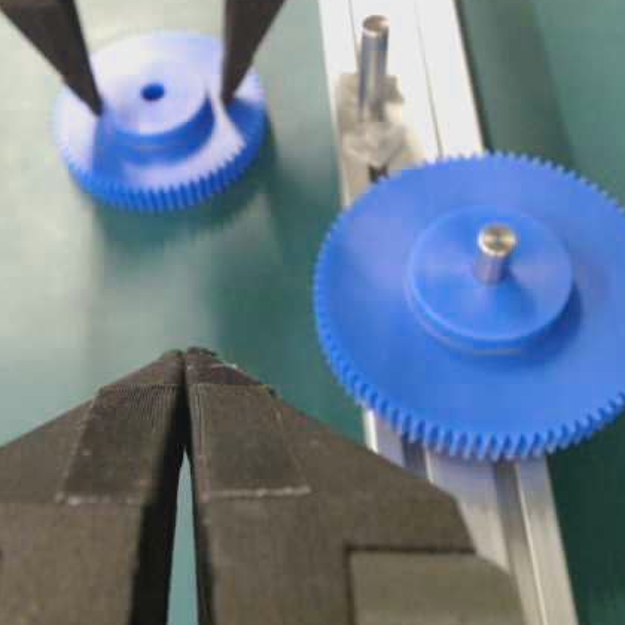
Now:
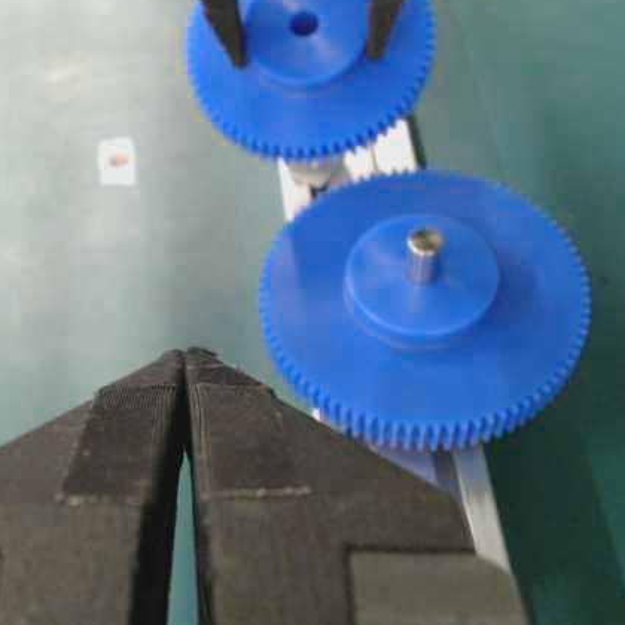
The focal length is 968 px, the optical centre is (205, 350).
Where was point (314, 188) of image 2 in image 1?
[374, 169]
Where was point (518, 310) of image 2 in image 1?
[591, 315]
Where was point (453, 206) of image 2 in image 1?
[524, 197]
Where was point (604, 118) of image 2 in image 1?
out of view
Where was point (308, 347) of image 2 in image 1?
[366, 347]
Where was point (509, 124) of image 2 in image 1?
[581, 102]
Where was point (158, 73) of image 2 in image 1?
[208, 35]
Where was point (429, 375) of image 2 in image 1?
[494, 383]
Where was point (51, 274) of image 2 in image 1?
[93, 249]
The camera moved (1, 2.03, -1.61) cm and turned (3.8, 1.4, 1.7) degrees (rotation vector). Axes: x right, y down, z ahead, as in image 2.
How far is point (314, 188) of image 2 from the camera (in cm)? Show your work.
In image 1: (374, 169)
Lens distortion: small
Without the rotation = (374, 169) rotated by (-3.8, -1.4, -1.7) degrees = (344, 231)
Disparity in y = 231 - 188 = 43 px
Pixels from centre = 231 - 350 = -119 px
Depth = (focal length · move down - pixels from centre · move ahead) / disparity = (968 · 2.03 - (-119) · (-1.61)) / 43 = (1965.04 - 191.59) / 43 = 1773.45 / 43 = 41.2 cm
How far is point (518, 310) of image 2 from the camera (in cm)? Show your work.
In image 1: (591, 315)
Lens distortion: small
Without the rotation = (591, 315) rotated by (-3.8, -1.4, -1.7) degrees = (563, 368)
Disparity in y = 368 - 310 = 58 px
Pixels from centre = 368 - 350 = 18 px
Depth = (focal length · move down - pixels from centre · move ahead) / disparity = (968 · 2.03 - 18 · (-1.61)) / 58 = (1965.04 - (-28.98)) / 58 = 1994.02 / 58 = 34.4 cm
